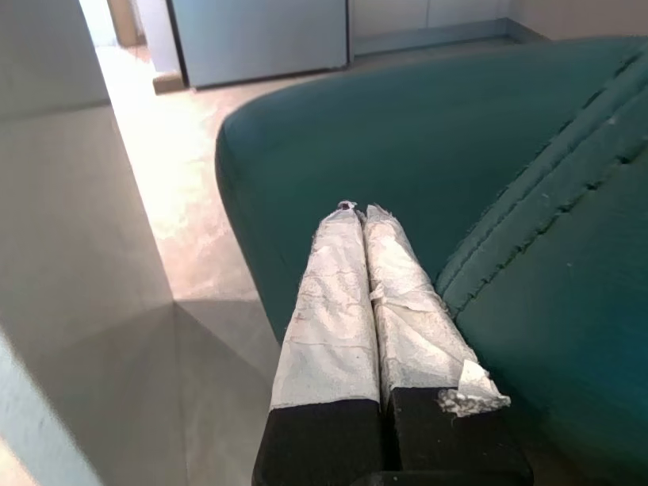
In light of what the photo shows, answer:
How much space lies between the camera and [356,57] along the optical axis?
2.150 meters

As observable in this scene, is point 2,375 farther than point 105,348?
No

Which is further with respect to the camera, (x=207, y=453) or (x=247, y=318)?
(x=247, y=318)

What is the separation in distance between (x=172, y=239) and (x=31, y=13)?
79.5 cm

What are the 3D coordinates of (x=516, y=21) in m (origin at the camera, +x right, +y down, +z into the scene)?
(0.808, -0.932, 2.170)

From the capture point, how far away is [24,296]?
35.4 centimetres

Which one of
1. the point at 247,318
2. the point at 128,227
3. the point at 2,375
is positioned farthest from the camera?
the point at 247,318

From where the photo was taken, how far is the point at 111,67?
217.0cm

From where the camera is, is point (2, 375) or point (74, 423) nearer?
point (2, 375)

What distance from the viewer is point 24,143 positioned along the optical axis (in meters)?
0.414

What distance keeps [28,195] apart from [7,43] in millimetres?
131

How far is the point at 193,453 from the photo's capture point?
2.711ft

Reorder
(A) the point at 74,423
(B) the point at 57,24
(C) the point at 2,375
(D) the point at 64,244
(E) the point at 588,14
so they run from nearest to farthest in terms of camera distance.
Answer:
1. (C) the point at 2,375
2. (A) the point at 74,423
3. (D) the point at 64,244
4. (B) the point at 57,24
5. (E) the point at 588,14

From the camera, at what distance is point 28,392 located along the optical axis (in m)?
0.333

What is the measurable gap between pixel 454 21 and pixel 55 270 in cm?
215.4

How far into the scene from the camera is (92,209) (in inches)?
23.11

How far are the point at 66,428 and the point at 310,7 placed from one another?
1812 millimetres

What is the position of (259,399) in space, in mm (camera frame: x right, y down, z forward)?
(-113, 276, 895)

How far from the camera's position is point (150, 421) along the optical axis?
2.117ft

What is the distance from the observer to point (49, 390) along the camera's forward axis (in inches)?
14.22

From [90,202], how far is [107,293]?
0.107 m

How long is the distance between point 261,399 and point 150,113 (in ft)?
4.243

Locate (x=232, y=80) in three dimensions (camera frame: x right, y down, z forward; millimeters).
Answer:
(-350, -622, 1969)
